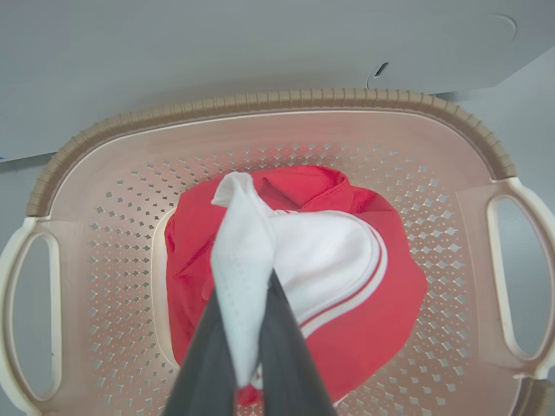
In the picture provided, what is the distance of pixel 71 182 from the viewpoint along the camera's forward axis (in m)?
0.158

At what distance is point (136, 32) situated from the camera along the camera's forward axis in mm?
144

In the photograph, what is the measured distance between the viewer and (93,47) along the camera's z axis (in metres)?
0.149

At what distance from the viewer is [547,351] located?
5.71 inches

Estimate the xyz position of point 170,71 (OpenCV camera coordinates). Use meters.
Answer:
(-0.068, -0.088, 0.175)

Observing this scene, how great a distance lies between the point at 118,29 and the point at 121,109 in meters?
0.077

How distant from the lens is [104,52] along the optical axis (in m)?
0.154

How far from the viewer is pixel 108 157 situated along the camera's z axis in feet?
0.551

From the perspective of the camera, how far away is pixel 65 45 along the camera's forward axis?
0.474 feet

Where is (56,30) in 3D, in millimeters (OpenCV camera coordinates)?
(-116, -94, 134)

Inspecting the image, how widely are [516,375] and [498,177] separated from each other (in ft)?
0.364

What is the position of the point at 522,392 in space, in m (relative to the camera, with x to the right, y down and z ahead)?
(0.132, 0.099, 0.151)

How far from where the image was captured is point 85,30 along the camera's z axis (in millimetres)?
139

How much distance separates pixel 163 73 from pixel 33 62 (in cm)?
7.5

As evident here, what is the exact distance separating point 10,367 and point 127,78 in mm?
178

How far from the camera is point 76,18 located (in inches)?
5.15
